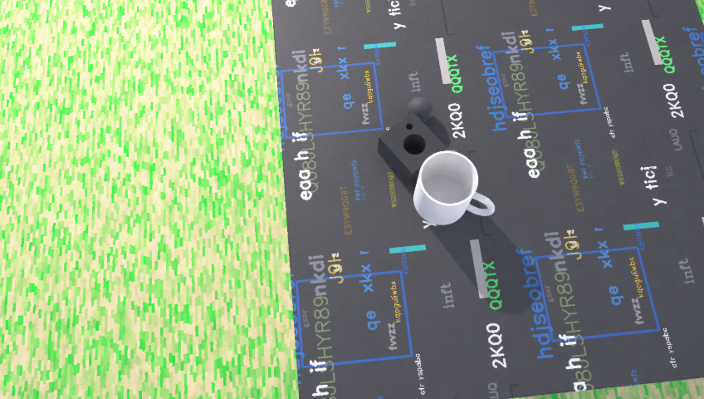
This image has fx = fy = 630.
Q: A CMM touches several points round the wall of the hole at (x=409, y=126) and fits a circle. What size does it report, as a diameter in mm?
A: 11
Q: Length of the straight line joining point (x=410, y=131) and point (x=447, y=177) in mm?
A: 94
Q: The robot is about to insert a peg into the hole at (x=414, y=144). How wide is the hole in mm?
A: 34
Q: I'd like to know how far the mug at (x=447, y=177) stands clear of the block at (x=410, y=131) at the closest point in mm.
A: 4
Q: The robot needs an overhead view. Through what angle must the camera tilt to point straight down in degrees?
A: 20
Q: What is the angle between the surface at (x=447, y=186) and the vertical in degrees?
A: 90
